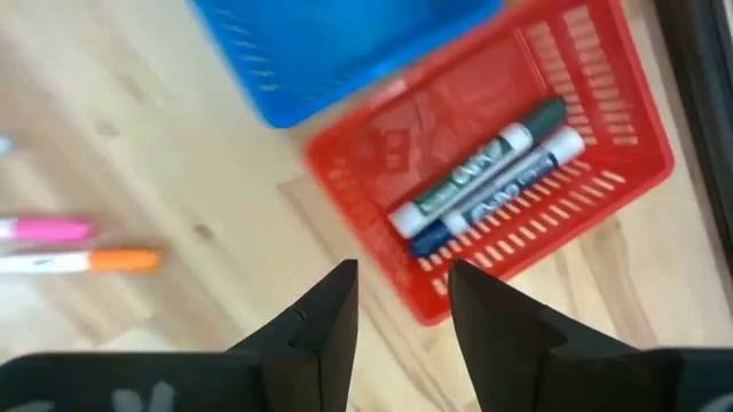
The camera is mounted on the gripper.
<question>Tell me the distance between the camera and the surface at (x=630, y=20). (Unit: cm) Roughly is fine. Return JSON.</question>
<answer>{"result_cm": 22}</answer>
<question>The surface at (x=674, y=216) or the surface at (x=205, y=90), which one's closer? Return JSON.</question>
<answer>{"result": "surface at (x=205, y=90)"}</answer>
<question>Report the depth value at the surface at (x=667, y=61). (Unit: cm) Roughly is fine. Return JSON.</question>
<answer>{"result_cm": 23}</answer>
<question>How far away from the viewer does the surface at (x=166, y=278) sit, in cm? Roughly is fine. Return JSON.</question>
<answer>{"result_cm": 23}</answer>
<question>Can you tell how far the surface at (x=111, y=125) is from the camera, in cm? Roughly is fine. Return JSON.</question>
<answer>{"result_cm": 20}</answer>
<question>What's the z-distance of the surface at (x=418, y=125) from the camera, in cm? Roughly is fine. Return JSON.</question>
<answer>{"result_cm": 22}</answer>
